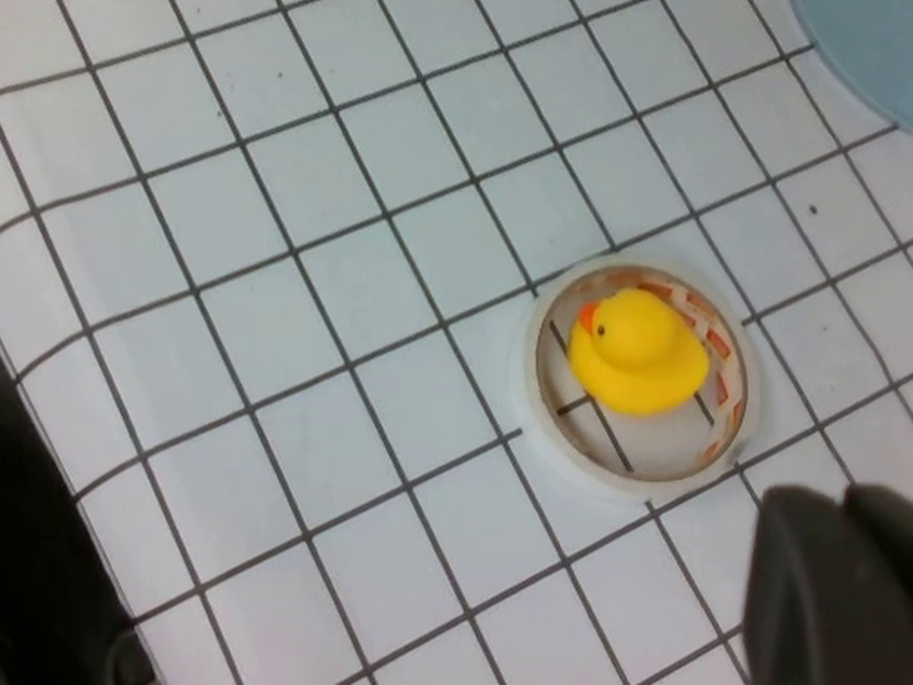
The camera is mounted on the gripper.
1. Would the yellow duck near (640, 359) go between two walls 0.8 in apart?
nope
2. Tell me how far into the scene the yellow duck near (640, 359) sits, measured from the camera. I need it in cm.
Around 38.8 cm.
